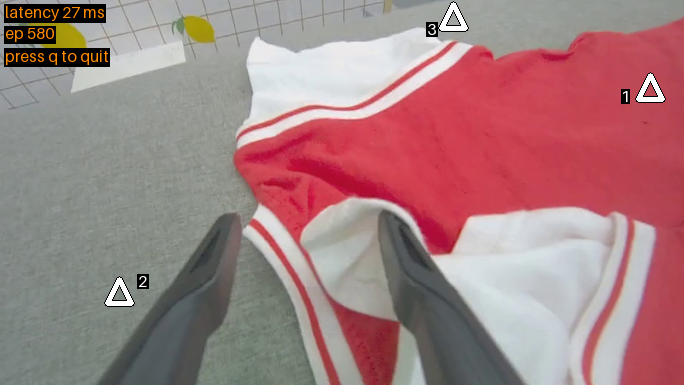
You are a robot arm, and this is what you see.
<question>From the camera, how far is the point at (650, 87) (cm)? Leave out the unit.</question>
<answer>22.3</answer>
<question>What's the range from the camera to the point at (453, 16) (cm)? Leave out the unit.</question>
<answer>29.8</answer>
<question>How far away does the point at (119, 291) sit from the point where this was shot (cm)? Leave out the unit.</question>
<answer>13.8</answer>
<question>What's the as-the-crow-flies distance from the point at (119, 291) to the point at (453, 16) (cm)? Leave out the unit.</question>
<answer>30.7</answer>
